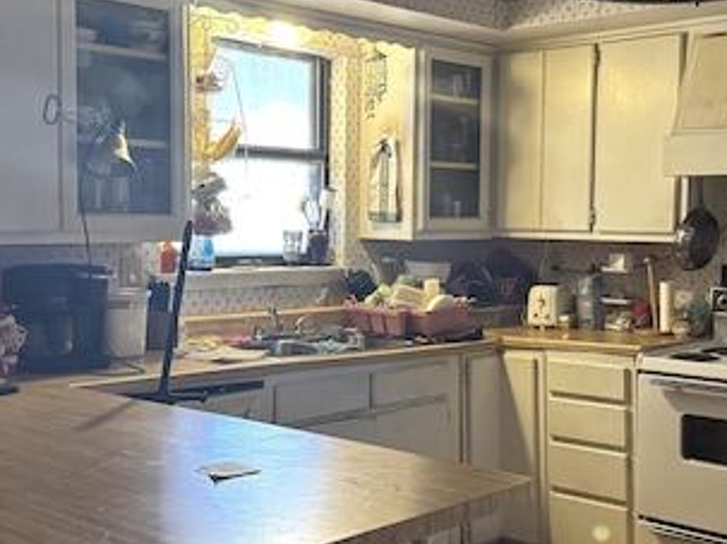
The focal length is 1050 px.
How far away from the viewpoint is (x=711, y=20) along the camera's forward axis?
12.9ft

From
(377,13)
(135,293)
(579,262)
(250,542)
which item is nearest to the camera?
(250,542)

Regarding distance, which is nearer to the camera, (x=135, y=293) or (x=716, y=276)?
(x=135, y=293)

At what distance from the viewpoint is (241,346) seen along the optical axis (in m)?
3.89

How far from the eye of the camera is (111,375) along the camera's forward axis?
3.20 m

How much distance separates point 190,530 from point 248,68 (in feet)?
9.77

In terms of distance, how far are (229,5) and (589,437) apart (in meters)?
2.09

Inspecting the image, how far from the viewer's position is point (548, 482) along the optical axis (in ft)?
13.7

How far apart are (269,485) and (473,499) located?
1.18ft

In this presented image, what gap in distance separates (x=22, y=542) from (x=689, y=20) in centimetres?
333

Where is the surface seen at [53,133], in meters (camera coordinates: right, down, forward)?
(-0.93, -0.42, 3.23)

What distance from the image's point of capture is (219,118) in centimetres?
407

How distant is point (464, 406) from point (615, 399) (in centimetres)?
60

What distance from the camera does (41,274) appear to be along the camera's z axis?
3.25 metres

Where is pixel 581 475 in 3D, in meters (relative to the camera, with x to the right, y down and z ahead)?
(0.86, 0.80, 4.06)

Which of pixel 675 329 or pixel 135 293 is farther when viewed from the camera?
pixel 675 329

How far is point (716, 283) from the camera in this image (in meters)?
4.25

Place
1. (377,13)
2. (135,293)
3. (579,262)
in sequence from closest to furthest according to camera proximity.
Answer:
1. (135,293)
2. (377,13)
3. (579,262)

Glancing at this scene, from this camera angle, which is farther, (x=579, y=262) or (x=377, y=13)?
(x=579, y=262)

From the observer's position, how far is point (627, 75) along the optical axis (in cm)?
426

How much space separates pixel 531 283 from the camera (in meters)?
4.93

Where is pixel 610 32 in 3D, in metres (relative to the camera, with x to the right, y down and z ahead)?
(1.03, -1.00, 4.31)

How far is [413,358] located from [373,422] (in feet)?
0.98
